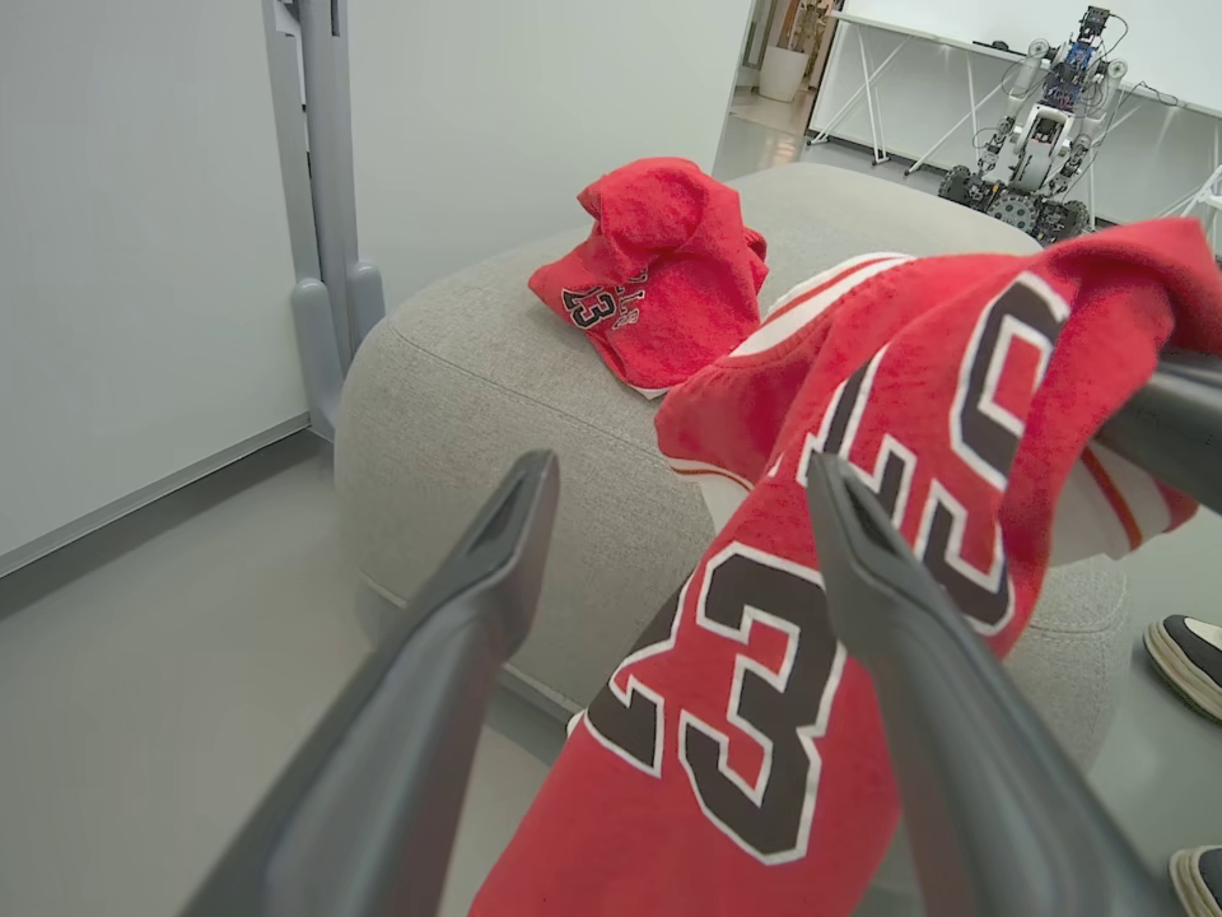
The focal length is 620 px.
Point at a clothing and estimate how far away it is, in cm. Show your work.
Pixel: (654, 284)
Edges: (590, 339), (735, 191)
Size in the image = sqrt((735 - 590)^2 + (339 - 191)^2) = 207 px
Physical size: about 12.7 cm
Depth = focal length * physical size / size in the image = 620 * 12.7 / 207 = 38.0 cm
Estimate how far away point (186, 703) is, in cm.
50.1
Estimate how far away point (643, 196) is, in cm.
34.9
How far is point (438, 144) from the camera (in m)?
0.714
